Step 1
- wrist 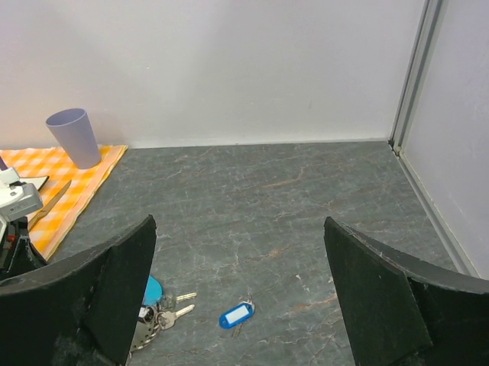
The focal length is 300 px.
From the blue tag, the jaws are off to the right as seen in the photo.
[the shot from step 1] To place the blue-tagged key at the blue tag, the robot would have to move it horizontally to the left in the image.
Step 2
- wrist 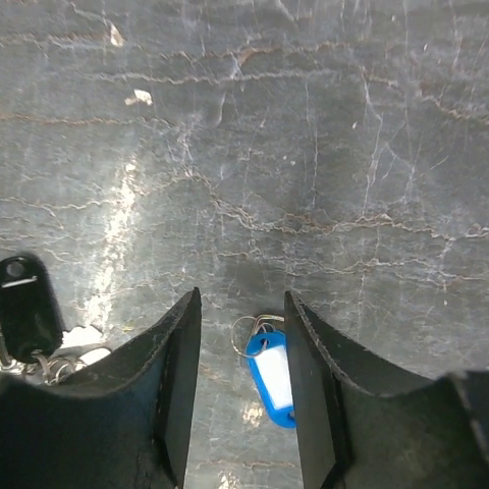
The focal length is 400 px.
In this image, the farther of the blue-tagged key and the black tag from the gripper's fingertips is the black tag.
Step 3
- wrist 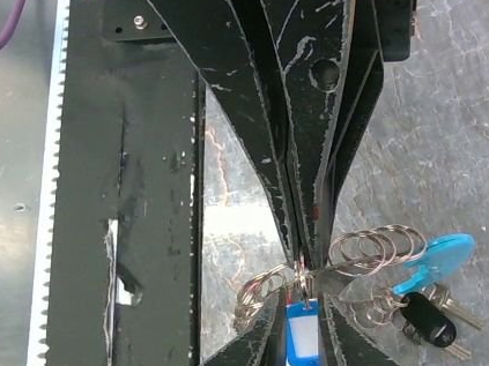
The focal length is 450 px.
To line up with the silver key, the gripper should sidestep right.
